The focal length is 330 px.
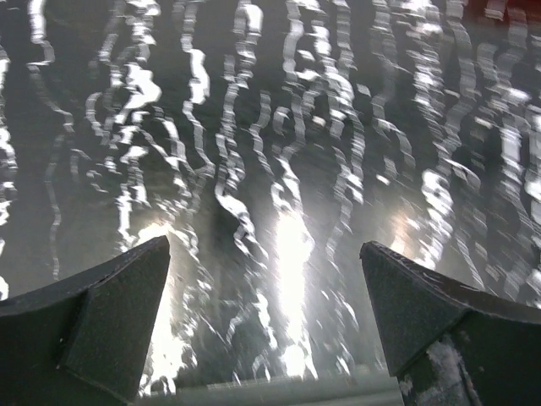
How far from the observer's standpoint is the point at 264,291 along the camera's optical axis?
0.323 m

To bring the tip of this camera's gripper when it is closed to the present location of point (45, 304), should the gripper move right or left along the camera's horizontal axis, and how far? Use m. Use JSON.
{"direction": "left", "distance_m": 0.048}

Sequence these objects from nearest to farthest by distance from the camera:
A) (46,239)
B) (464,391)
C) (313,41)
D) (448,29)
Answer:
(464,391), (46,239), (313,41), (448,29)

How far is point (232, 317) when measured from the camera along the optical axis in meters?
0.319

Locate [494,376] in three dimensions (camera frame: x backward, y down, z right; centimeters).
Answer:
(-6.6, 3.5, 4.5)

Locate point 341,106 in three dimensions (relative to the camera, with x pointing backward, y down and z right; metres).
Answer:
(-0.337, -0.102, 0.071)

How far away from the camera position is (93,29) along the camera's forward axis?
30.3 cm

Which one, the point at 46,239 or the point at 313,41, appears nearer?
the point at 46,239

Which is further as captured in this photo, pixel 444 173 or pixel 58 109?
pixel 444 173

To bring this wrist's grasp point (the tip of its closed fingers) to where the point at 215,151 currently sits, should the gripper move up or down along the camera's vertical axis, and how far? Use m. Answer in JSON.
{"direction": "up", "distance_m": 0.072}

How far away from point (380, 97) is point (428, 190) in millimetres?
111

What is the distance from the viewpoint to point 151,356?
30.7cm

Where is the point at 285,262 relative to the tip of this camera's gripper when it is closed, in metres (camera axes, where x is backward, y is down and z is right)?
(-0.177, 0.037, 0.015)

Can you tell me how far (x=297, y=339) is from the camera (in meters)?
0.327

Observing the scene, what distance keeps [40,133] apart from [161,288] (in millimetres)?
247

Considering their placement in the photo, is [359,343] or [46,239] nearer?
[46,239]

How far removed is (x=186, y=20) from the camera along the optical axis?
12.44 inches

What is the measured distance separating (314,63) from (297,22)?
4.5 cm

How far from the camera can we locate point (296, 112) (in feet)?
1.085

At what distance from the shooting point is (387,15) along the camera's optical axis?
1.138 feet

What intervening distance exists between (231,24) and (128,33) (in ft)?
0.319

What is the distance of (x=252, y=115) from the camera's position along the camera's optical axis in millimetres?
324

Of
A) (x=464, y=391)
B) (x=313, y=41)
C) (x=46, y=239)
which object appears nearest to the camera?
(x=464, y=391)

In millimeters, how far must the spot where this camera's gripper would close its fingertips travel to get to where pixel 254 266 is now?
178

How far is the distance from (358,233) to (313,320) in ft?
0.328

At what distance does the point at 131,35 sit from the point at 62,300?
0.309 meters

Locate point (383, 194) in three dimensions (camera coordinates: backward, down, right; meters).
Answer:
(-0.343, -0.012, 0.116)
